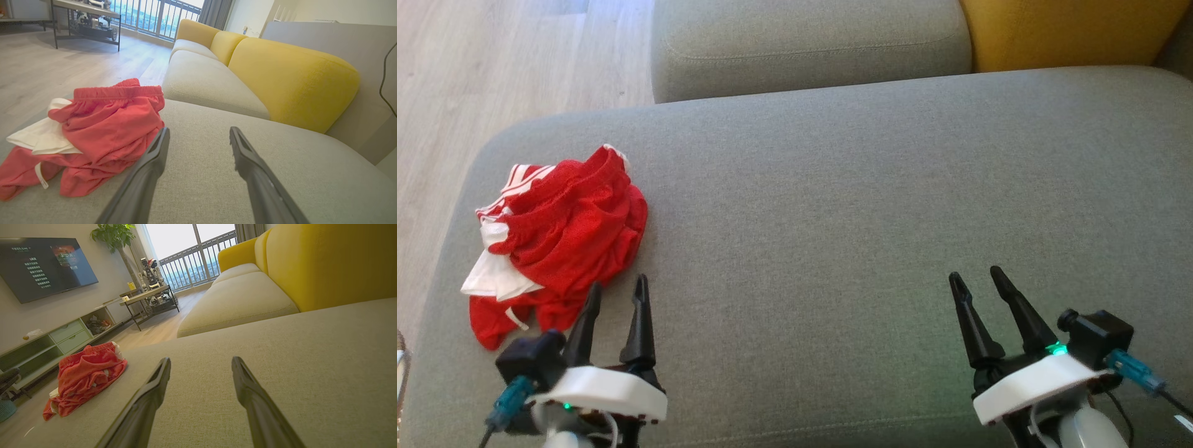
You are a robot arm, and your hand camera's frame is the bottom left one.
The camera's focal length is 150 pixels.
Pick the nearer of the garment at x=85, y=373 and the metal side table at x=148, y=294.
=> The garment, it seems.
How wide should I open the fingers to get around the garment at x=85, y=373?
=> roughly 0.12m
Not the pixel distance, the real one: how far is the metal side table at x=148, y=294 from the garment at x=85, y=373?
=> roughly 1.96m
